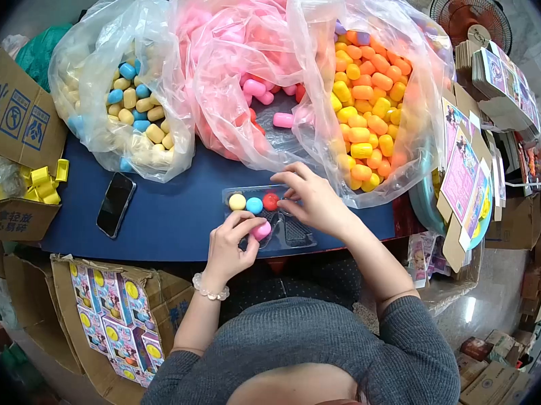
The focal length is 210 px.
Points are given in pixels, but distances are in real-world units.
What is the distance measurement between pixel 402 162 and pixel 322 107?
0.202m

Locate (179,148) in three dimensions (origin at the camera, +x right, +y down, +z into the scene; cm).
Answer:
(-16.6, -9.8, 34.8)

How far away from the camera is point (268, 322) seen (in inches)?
10.59

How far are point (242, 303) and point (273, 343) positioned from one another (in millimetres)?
236

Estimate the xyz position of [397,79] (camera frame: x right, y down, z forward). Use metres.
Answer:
(0.270, -0.261, 0.327)

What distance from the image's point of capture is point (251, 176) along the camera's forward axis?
1.378 feet

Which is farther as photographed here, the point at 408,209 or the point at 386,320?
the point at 408,209

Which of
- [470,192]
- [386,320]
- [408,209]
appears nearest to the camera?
[386,320]

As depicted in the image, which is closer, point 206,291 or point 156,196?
point 206,291

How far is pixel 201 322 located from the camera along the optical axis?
0.329 meters

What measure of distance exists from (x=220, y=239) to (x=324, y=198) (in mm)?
176

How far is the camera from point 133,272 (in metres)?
0.391

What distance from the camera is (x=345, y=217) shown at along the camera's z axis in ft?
0.951

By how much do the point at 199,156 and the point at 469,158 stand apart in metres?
0.602

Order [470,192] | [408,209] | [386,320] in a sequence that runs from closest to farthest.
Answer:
[386,320] < [470,192] < [408,209]

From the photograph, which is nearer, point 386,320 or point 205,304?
point 386,320

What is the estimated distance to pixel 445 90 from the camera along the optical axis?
0.956 ft

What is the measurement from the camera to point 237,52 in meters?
0.320

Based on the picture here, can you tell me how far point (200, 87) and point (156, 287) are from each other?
1.402 ft

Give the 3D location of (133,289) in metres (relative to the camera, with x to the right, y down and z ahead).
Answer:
(-0.357, 0.231, 0.427)

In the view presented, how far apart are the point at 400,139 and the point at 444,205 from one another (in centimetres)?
15.7

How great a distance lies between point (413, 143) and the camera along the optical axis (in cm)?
29.3

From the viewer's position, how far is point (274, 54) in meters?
0.351
